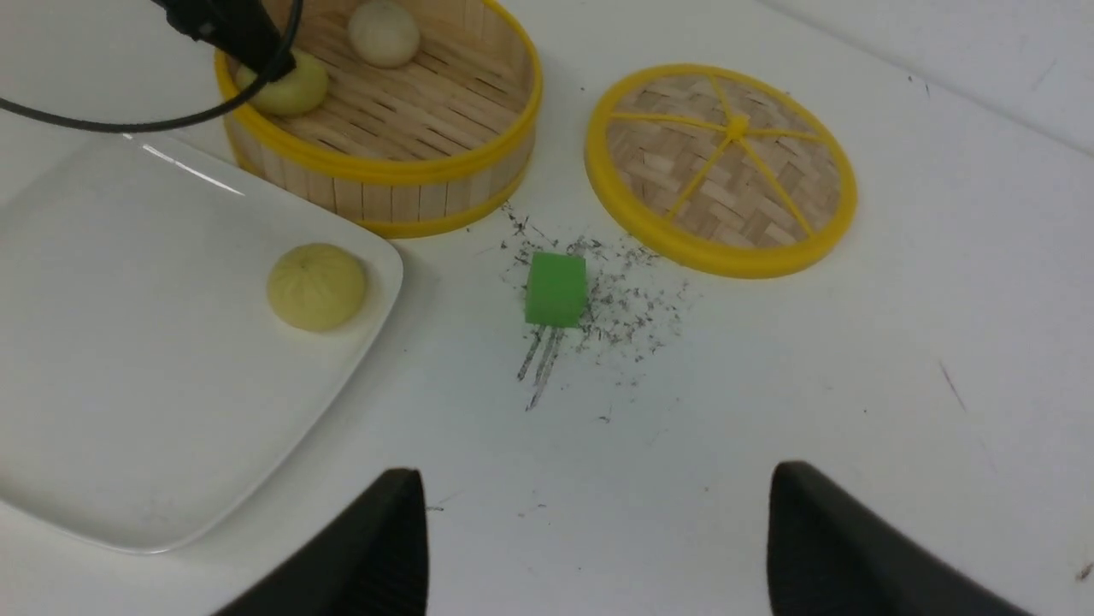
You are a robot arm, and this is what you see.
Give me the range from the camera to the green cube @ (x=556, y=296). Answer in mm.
It's about 492 mm away.

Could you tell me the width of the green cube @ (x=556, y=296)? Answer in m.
0.038 m, roughly.

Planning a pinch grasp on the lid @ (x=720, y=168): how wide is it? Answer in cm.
About 21.4 cm.

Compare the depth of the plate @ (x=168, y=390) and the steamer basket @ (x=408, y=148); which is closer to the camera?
The plate sits closer.

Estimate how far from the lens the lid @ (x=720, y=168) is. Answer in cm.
Somewhere near 58.3 cm.

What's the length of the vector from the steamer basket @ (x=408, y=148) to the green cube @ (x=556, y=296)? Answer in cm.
I get 16.0 cm.

